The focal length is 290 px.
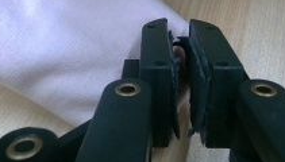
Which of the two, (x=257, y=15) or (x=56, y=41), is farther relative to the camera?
(x=257, y=15)

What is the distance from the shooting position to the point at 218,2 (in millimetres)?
136

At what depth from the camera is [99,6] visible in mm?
94

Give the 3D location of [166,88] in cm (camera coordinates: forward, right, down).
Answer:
(7.5, 0.6, 0.2)

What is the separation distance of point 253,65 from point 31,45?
8.6 centimetres

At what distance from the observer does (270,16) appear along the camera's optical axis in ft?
0.431

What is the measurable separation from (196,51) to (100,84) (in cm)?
3.1

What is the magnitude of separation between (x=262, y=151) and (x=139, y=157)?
0.025 meters

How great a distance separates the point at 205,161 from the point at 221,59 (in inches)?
1.79

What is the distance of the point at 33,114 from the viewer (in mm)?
112

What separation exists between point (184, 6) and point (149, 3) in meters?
0.041

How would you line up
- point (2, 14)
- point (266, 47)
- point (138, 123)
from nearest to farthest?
1. point (138, 123)
2. point (2, 14)
3. point (266, 47)

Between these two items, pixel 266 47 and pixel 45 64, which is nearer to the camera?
pixel 45 64

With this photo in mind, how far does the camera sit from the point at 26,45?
0.283 feet

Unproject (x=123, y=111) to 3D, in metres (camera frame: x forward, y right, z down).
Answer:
(0.064, -0.004, 0.006)

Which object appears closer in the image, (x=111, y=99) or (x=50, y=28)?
(x=111, y=99)

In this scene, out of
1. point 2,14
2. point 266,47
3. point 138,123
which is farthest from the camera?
point 266,47

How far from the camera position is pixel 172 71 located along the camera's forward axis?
0.245 feet

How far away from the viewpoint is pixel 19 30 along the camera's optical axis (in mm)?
86

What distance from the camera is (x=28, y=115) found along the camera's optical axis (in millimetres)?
113

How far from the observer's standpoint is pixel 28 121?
111 millimetres

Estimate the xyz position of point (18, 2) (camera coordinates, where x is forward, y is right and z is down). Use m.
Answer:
(0.087, -0.037, -0.024)

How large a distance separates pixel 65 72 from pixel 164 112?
0.034m
